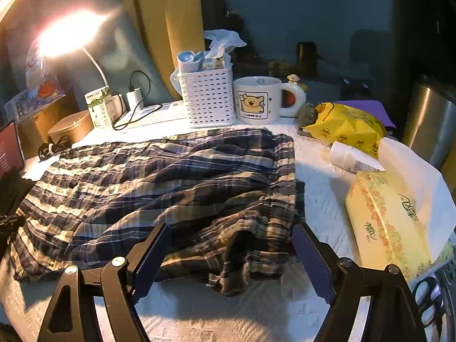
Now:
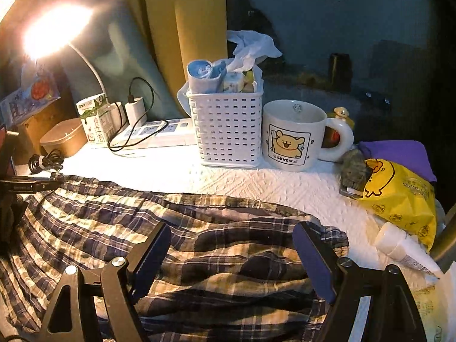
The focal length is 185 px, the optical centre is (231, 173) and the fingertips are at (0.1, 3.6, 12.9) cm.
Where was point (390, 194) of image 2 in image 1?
[330, 119]
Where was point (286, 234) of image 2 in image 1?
[248, 138]
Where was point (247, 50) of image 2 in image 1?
[219, 43]
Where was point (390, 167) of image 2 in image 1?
[330, 105]
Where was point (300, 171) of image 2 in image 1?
[266, 124]
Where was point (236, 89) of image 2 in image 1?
[211, 67]
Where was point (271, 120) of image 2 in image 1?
[239, 87]
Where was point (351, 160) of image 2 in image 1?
[303, 109]
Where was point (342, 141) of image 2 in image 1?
[297, 100]
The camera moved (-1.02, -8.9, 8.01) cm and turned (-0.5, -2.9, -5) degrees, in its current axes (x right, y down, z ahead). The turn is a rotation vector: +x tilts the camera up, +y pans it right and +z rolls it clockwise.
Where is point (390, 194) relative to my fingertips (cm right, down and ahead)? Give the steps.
Match in image 1: (330, 119)
Lens distortion: too large to triangulate
Depth ≈ 14.3 cm
Right of the camera ≈ 17.0 cm
Down from the camera ≈ 2.2 cm
Offset = (right, down, depth) − fingertips = (17.0, 2.2, 14.3) − (0.1, 3.6, 12.9) = (16.9, -1.4, 1.4) cm
If I closed now, would that point be between the fingertips? no
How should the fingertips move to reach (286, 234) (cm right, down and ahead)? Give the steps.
Match in image 1: (248, 138)
Lens distortion: small
Corrected for the turn = (248, 138) rotated by (0.5, 2.9, 5) degrees = (261, 138)
Parallax in y = 138 − 234 = -96 px
Pixels from centre = 138 − 173 = -35 px
Depth = (focal length × move down − pixels from centre × move ahead) / parallax = (185 × (-8.9) − (-35) × 8.01) / (-96) = (-1646.5 − (-280.35)) / (-96) = -1366.15 / (-96) = 14.2 cm
Right of the camera ≈ 4.6 cm
Down from the camera ≈ 5.0 cm
Offset = (right, down, depth) − fingertips = (4.6, 5.0, 14.2) − (0.1, 3.6, 12.9) = (4.5, 1.4, 1.3) cm
If I closed now, would that point be between the fingertips? maybe
